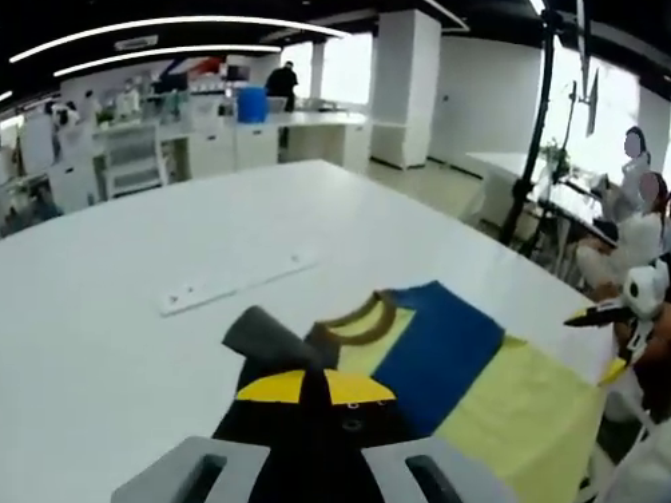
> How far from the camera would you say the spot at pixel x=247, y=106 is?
219.6 cm
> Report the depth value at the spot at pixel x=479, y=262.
55.6 cm
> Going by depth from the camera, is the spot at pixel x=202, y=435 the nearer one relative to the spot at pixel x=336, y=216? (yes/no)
yes
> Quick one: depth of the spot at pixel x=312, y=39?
500.2 cm
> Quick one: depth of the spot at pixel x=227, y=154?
208.8 cm
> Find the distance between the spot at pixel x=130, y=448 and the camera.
18.0 cm
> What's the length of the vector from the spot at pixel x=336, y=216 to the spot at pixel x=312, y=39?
634.0 cm
